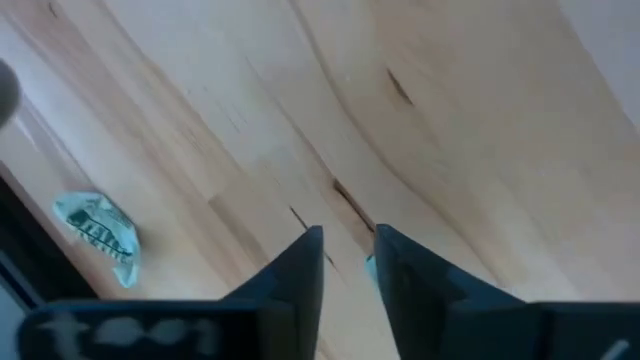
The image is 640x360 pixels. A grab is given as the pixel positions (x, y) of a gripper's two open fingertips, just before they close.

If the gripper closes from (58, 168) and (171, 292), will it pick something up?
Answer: Yes

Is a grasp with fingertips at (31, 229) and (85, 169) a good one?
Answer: No

